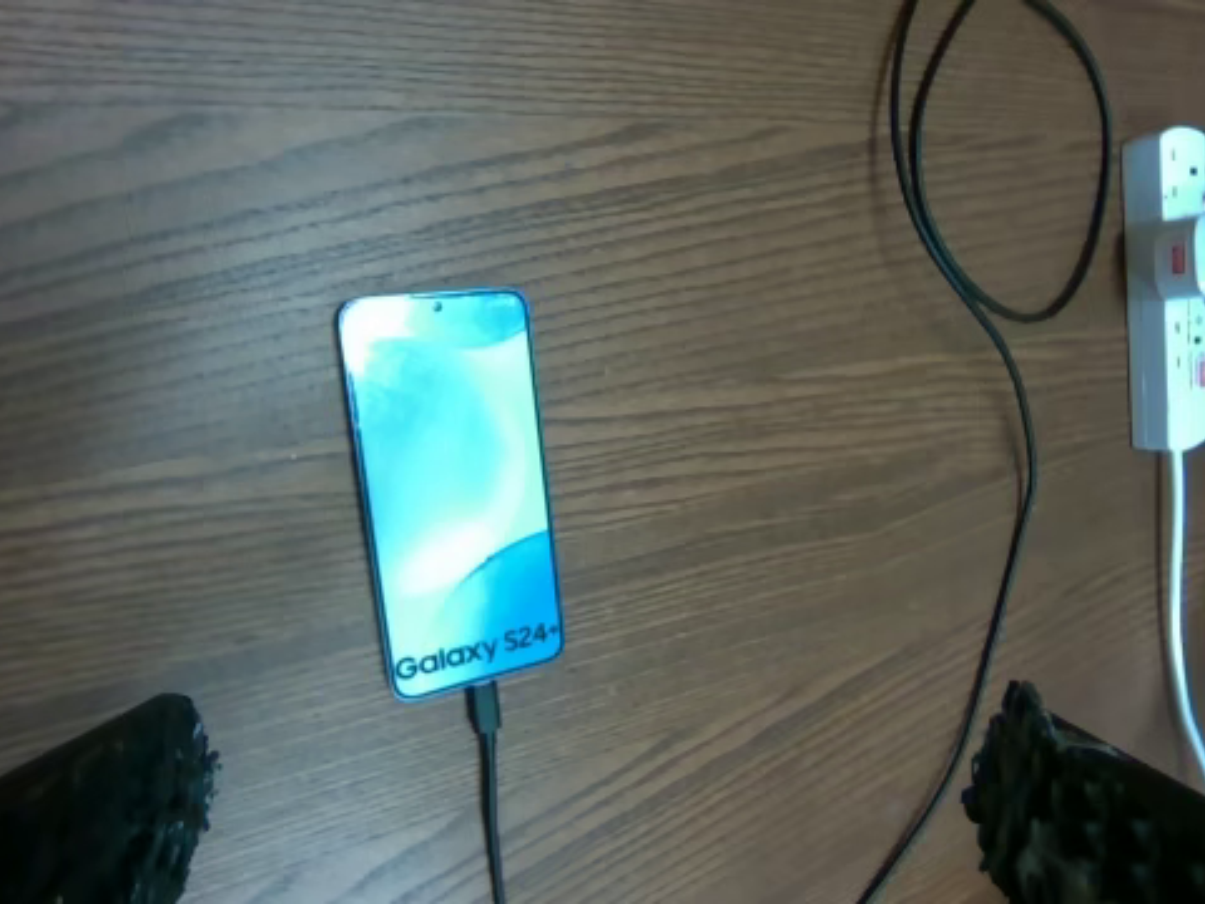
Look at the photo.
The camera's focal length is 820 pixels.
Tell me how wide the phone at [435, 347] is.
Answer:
73 millimetres.
